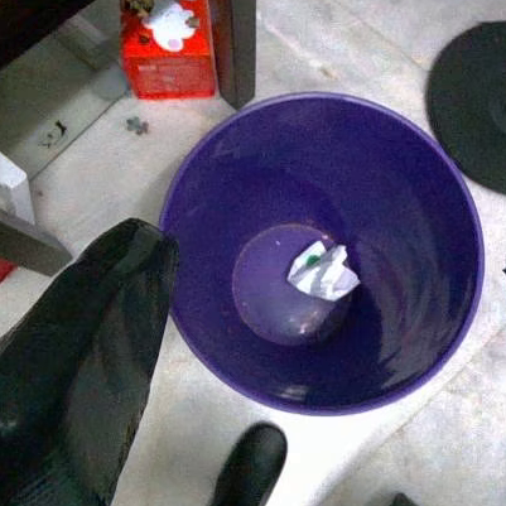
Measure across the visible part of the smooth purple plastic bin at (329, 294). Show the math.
True size ~ 26.0 cm
Opposite edges: (302, 95), (346, 412)
Size in pixels = sqrt((346 - 302)**2 + (412 - 95)**2) = 320 px
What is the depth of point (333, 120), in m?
0.460
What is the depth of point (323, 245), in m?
0.694
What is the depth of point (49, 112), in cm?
68.8
